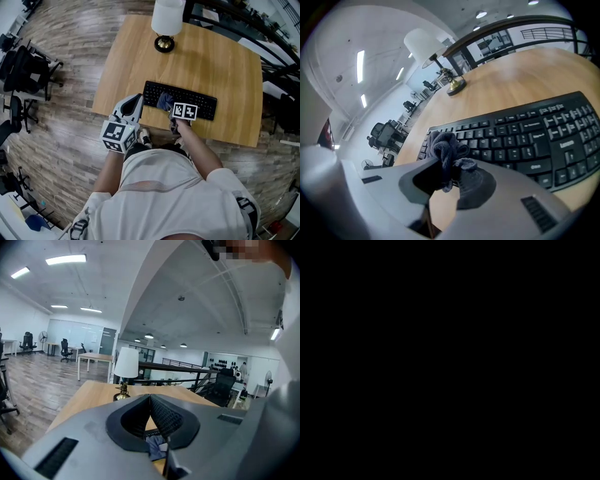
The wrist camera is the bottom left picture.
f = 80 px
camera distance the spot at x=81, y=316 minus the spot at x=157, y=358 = -16.6 feet
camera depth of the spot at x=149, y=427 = 1.0 feet
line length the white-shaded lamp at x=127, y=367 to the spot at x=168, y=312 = 13.2 feet
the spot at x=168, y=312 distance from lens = 11.3 feet
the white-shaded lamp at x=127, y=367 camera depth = 1.4 feet
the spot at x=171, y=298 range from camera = 7.9 feet
